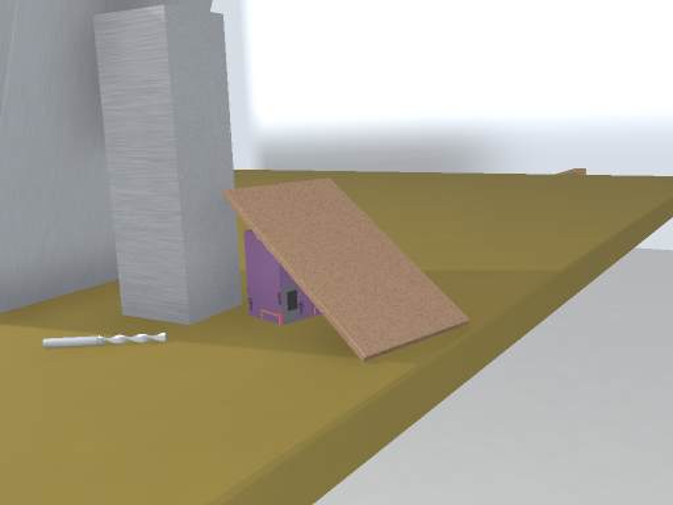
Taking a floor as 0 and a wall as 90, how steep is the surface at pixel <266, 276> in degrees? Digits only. 90
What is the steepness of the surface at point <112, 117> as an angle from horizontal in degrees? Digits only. 90
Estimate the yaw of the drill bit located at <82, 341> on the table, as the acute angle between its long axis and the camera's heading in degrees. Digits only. 88
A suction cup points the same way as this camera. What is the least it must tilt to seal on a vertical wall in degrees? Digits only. 11
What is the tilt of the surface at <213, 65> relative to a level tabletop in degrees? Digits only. 90
